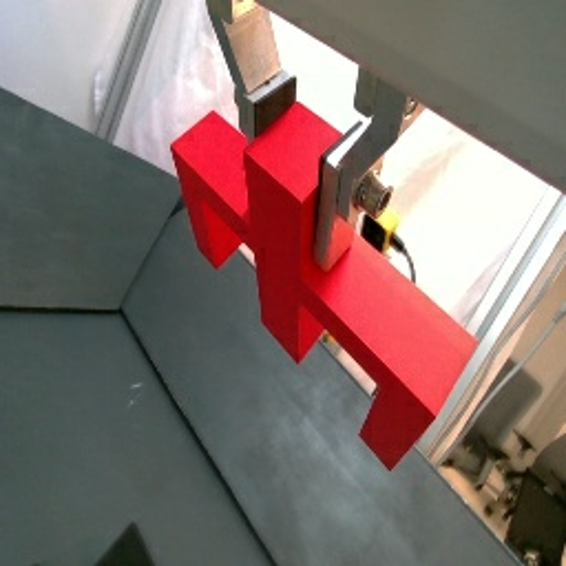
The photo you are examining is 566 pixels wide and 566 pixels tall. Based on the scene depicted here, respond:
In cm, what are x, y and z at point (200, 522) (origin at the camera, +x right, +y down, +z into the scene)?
(-8.3, 19.3, 37.3)

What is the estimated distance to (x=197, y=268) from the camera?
0.587 m

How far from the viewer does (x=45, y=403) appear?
0.362 meters

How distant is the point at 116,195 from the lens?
0.552 metres

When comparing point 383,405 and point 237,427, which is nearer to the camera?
point 383,405

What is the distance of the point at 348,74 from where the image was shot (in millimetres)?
647

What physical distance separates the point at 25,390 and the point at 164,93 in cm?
59.3

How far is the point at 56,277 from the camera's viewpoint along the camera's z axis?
0.464 metres

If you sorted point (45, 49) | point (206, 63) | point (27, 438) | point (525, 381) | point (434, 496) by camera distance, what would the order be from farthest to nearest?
point (525, 381), point (45, 49), point (206, 63), point (434, 496), point (27, 438)

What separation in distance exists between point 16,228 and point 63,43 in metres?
0.637

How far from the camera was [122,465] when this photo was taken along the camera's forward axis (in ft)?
1.202

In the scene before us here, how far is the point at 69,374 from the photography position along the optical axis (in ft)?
1.340

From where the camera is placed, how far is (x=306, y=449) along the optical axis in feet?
1.456

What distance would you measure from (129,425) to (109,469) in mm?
59

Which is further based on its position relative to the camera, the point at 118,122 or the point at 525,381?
the point at 525,381

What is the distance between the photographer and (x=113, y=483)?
346 mm

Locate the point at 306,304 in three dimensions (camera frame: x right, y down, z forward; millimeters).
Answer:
(13, 6, 149)

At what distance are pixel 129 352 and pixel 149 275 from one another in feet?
0.390

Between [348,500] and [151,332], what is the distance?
13.08 inches

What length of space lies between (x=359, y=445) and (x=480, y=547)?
154 mm

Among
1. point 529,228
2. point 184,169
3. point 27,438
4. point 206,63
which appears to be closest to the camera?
point 184,169

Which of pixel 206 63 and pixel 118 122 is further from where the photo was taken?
pixel 118 122

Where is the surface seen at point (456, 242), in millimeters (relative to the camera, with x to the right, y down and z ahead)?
(274, -49, 523)
